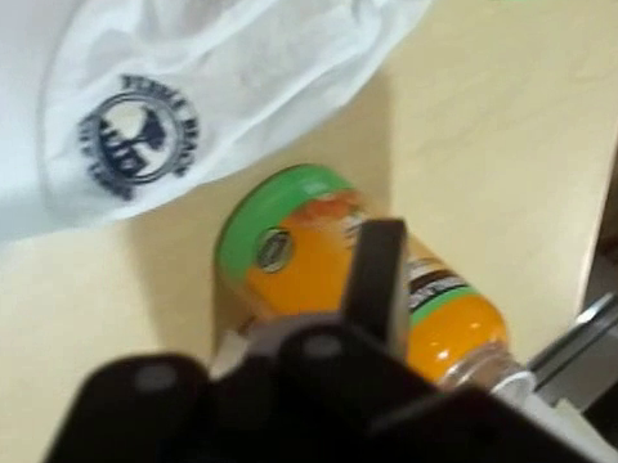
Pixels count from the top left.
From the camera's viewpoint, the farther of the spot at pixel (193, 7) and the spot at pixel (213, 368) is the spot at pixel (213, 368).
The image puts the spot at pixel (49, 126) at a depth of 35.8 centimeters.
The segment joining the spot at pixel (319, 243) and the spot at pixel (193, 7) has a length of 16.7 centimeters.
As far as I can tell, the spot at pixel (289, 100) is 42.3 centimeters from the camera.
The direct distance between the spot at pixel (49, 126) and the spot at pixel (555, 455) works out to 29.9 centimeters.
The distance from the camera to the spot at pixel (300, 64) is 39.6 centimeters.
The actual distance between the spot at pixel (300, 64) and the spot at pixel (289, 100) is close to 3.0 centimeters.
